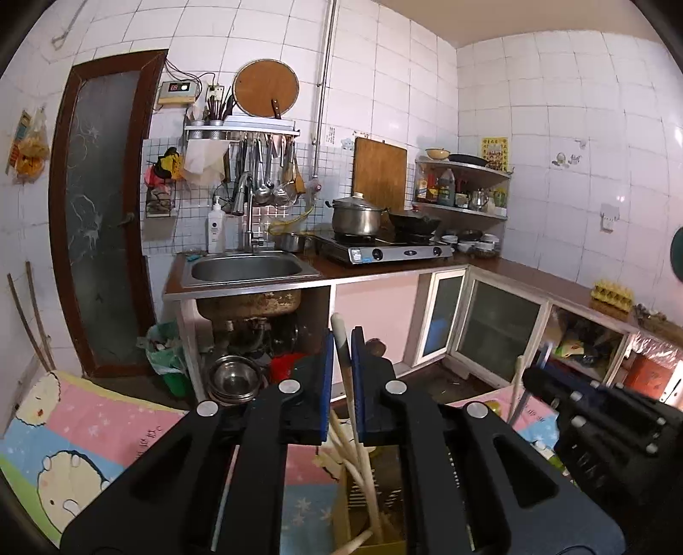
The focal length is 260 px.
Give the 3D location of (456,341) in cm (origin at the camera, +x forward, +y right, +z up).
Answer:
(157.1, 74.8, -45.6)

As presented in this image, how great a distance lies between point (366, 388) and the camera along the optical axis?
0.078 metres

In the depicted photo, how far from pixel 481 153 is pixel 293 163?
1.554 m

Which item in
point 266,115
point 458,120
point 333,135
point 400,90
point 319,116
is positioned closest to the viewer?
point 266,115

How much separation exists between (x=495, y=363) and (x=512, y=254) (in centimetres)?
86.6

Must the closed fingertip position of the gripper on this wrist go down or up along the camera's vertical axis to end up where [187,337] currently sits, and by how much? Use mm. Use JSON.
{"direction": "down", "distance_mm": 193}

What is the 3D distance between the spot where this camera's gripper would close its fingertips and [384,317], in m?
1.218

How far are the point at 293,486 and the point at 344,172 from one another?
1.567 m

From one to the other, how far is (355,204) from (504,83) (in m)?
1.791

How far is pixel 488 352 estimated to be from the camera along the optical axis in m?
1.377

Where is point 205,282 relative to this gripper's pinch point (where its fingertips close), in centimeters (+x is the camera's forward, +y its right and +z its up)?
(69.5, -47.1, -0.3)

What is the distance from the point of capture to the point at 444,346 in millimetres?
1607

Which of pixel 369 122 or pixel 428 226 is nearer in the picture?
pixel 428 226

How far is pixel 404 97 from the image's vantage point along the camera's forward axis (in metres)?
1.598

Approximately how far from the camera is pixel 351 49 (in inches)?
50.60

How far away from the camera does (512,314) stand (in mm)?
1230

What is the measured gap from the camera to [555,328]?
1.030 m

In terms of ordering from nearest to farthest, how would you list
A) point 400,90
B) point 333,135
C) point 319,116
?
point 319,116
point 333,135
point 400,90

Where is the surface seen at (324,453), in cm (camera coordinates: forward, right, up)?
(27.3, -2.1, -22.6)

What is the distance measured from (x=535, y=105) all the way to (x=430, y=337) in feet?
6.240

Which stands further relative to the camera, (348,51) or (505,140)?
(505,140)

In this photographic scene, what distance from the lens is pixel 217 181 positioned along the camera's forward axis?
1114 mm

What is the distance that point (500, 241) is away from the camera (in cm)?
178.5

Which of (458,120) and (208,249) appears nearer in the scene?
(208,249)

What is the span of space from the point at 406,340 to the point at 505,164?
153.2cm

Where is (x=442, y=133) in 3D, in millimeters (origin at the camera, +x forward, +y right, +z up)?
(1872, 845, 1155)

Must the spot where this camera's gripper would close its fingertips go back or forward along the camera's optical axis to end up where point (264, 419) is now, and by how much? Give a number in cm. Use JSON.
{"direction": "back", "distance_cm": 7.0}
